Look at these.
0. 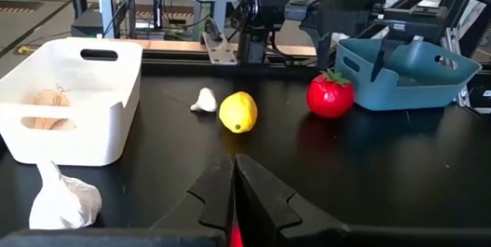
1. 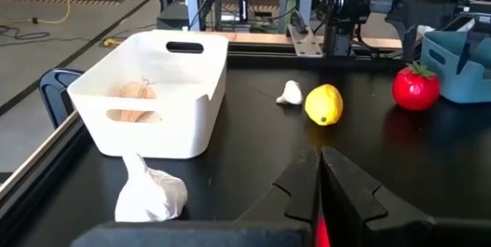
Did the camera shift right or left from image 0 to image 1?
Left.
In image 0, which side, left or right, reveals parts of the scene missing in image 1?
Right.
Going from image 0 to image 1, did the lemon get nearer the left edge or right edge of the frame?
Right edge.
